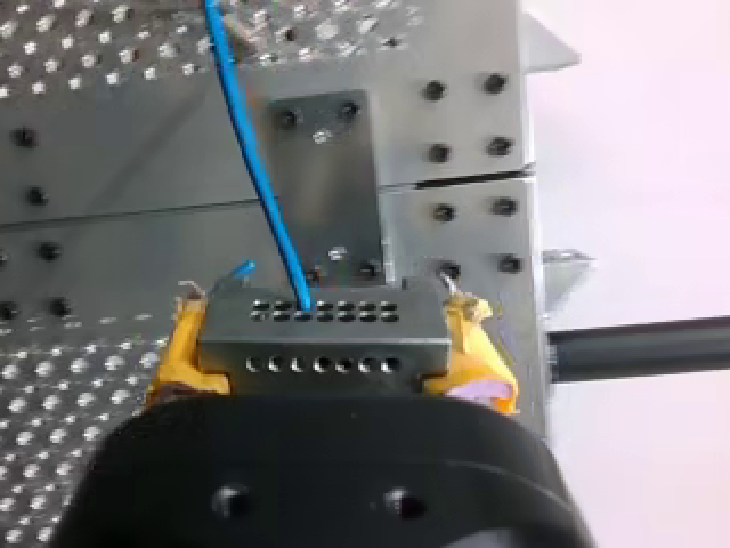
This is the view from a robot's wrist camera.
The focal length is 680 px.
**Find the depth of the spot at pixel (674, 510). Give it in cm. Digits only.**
43.9

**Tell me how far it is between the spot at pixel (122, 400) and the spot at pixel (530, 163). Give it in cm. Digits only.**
27.1

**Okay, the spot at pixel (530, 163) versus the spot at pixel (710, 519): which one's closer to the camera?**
spot at pixel (530, 163)

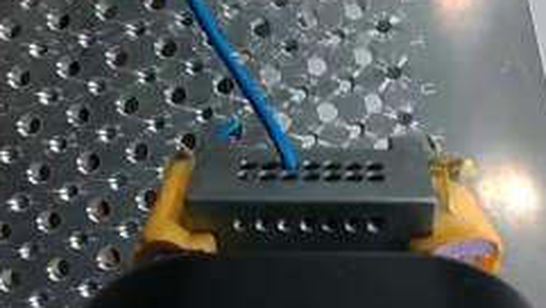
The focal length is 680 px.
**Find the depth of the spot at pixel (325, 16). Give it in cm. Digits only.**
29.4

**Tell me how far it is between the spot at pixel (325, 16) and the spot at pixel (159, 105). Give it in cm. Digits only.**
8.1

